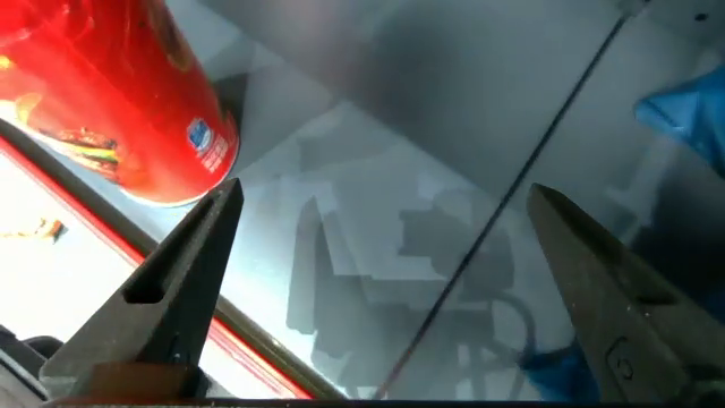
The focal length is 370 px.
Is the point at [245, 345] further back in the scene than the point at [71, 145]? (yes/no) Yes.
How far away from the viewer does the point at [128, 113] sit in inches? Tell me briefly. Approximately 5.0in.
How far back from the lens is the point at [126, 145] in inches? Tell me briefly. Maybe 5.5in.
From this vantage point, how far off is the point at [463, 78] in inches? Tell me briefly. Roughly 9.3in from the viewpoint.
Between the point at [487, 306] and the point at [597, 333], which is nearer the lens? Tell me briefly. Pretty sure it's the point at [597, 333].
